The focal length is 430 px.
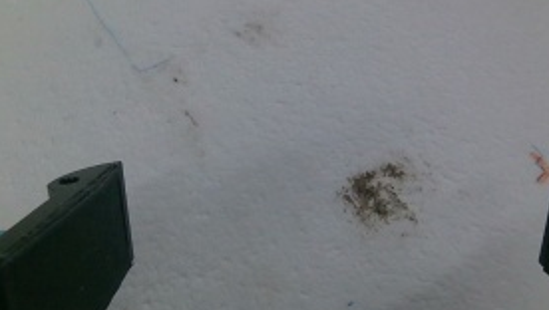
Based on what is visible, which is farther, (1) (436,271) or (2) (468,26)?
(2) (468,26)

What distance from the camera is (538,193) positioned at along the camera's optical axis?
133 millimetres

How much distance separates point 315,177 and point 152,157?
5.1cm

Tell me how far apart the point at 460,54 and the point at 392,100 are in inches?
1.36

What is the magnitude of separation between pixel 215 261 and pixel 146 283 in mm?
19

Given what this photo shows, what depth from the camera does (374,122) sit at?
14.2 cm

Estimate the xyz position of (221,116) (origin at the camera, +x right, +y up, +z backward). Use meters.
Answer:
(-0.017, 0.013, -0.142)

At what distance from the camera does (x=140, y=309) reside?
116 millimetres

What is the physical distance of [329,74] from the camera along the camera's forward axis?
150mm

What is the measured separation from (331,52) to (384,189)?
0.05 metres

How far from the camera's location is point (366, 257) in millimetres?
123

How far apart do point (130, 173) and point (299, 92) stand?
6.0 centimetres

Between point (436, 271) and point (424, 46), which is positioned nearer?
point (436, 271)

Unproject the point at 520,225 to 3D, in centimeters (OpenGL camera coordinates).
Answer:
(7.5, -2.2, -12.8)

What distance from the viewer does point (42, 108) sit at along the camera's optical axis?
141mm

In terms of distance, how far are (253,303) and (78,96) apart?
87mm

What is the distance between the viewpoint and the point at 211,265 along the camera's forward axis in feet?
0.40

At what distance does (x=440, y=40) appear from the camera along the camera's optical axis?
6.21 inches

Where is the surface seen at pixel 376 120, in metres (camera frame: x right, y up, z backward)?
(0.034, 0.012, -0.142)

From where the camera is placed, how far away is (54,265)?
67 mm
